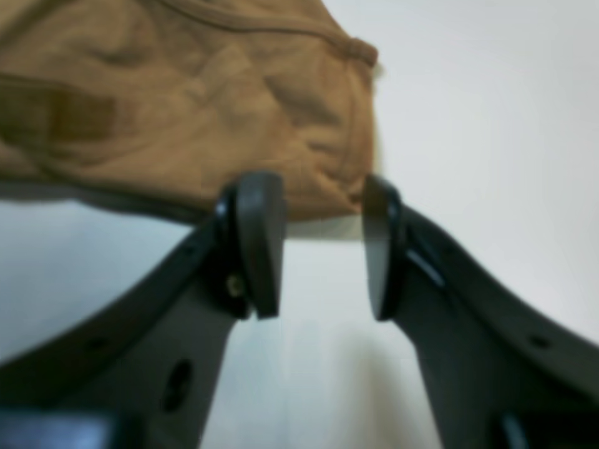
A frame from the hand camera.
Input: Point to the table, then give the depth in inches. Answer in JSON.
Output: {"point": [546, 188], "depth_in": 7.0}
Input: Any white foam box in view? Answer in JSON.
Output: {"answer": false}
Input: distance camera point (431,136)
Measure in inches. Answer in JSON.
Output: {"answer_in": 7.2}
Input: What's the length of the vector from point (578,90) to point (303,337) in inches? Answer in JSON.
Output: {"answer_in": 8.4}
